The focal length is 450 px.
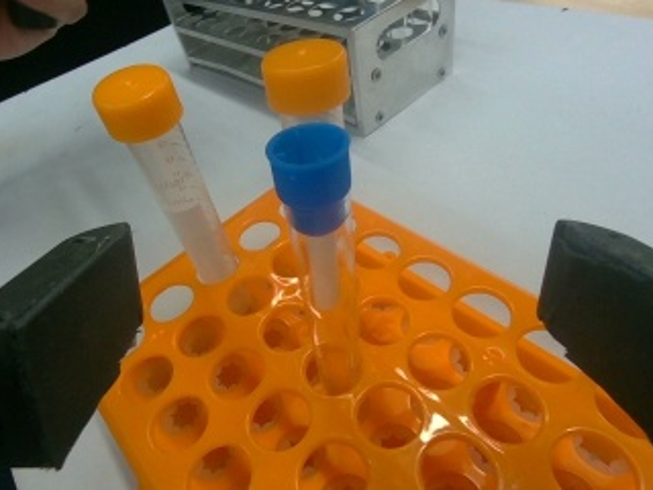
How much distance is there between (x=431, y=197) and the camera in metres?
0.26

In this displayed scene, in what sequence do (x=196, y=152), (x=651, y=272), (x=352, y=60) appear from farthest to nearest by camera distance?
(x=196, y=152) → (x=352, y=60) → (x=651, y=272)

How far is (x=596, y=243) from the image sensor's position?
0.08m

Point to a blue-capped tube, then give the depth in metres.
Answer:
(315, 178), 0.082 metres

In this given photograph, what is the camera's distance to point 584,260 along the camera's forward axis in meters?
0.08

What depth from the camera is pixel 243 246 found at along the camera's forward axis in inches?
7.55

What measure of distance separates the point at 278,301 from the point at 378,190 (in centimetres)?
12.8

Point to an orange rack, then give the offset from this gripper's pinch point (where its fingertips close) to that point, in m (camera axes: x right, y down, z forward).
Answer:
[447, 409], offset (0.030, 0.039, 0.012)

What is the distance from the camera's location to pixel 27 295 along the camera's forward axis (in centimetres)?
6.4

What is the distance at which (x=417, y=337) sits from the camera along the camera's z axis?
0.14 m

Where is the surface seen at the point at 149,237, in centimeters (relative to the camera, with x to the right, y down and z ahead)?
(-11.0, -0.5, 27.2)

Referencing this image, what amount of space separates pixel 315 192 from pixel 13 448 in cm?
6.2

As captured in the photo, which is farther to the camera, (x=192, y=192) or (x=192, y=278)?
(x=192, y=278)

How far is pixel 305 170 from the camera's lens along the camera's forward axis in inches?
3.16

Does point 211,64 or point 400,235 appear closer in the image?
point 400,235

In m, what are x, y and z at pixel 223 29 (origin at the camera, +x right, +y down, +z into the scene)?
(-0.087, -0.182, 0.369)

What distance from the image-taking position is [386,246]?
178 mm

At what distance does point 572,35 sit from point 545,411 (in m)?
0.34

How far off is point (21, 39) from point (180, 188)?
0.22 metres
